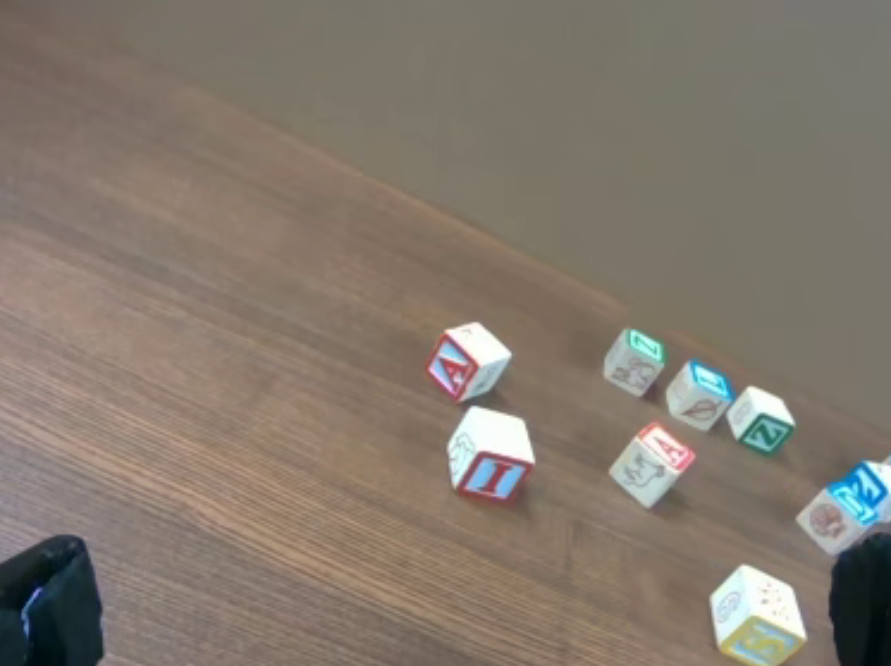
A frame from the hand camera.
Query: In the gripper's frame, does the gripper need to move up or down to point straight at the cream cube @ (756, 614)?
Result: Shift down.
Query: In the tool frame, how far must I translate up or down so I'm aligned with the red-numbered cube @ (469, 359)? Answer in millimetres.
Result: It's 136 mm down.
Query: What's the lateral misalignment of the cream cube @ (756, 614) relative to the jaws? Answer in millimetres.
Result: 123 mm to the right or so.
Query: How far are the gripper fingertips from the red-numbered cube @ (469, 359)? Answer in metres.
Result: I estimate 0.318 m.
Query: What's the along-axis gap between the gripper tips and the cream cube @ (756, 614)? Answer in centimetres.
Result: 17.8 cm forward.
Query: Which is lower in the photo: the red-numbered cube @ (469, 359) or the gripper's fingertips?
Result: The gripper's fingertips are lower in the photo.
